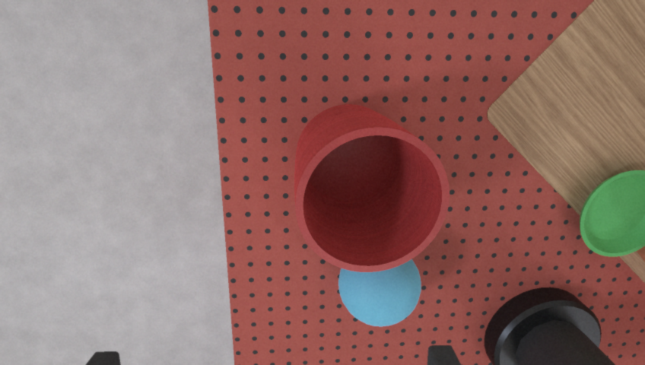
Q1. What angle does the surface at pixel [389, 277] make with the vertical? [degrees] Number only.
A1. 51

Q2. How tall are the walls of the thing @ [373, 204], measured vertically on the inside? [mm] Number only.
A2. 85

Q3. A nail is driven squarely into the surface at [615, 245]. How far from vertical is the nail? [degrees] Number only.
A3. 50

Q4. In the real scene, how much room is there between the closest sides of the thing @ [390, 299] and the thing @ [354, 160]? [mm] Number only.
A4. 22

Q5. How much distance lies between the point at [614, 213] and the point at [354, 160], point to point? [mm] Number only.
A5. 206

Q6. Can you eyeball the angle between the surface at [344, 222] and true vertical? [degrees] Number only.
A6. 2

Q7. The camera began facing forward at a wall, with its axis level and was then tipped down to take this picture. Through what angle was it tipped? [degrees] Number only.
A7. 70

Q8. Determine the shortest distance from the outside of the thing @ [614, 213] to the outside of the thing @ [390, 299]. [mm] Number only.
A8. 128

